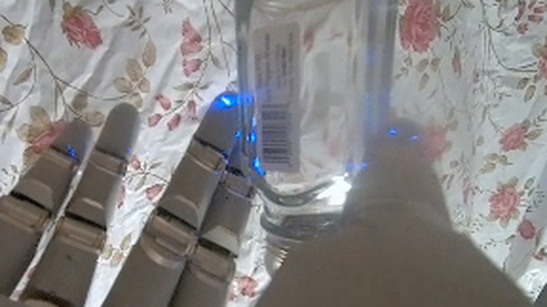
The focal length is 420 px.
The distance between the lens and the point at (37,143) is 42.8 cm.
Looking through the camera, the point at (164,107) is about 49.9 cm away.
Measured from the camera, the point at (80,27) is 43.2 cm away.
